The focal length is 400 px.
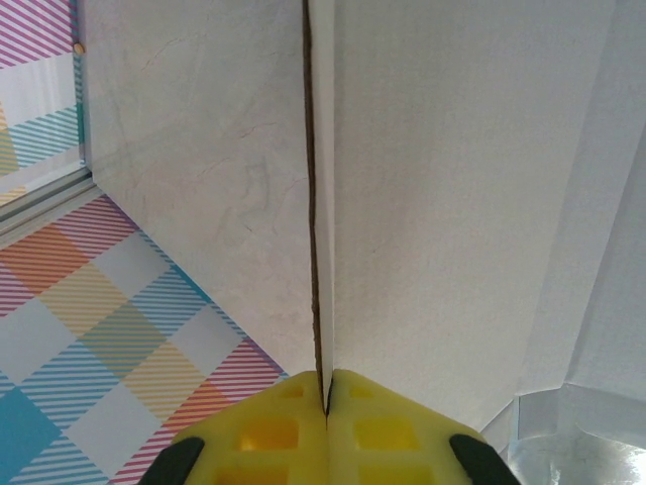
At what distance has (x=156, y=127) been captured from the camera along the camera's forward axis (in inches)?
17.16

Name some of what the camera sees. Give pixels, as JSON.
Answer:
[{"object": "sheet", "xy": [454, 202]}]

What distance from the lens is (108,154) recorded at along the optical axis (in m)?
0.539

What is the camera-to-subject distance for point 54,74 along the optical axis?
0.467 meters

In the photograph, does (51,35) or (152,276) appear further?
(152,276)

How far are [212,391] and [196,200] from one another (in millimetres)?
318

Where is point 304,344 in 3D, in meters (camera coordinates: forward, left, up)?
(0.527, 0.019, -0.133)

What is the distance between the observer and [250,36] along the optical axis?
0.294 m

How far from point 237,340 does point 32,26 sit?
0.495m

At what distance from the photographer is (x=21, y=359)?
1.748 feet

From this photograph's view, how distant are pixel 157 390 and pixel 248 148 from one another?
417mm

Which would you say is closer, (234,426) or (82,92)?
(234,426)

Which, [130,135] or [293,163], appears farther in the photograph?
[130,135]

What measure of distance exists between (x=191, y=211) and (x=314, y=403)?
0.457 meters

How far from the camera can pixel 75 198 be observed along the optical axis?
2.131 ft

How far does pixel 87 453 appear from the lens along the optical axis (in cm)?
52.0

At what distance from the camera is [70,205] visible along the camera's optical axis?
64.4 cm

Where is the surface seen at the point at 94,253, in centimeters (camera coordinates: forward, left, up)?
(63.4, 36.0, -1.5)
